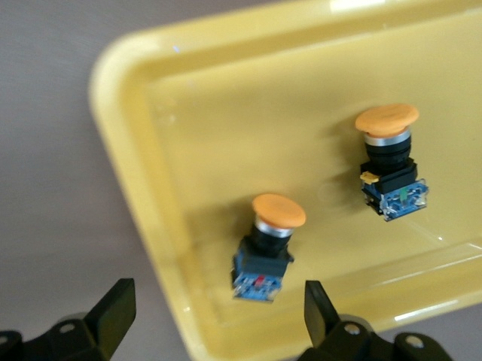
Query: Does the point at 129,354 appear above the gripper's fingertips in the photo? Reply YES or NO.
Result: NO
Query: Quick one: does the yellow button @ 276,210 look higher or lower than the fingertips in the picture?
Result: higher
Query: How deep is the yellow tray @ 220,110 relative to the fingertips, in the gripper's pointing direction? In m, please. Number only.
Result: 0.044
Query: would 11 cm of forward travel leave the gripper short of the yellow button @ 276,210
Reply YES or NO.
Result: NO
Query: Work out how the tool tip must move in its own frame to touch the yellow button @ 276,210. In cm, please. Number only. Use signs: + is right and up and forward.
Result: (3.5, 3.5, 4.5)
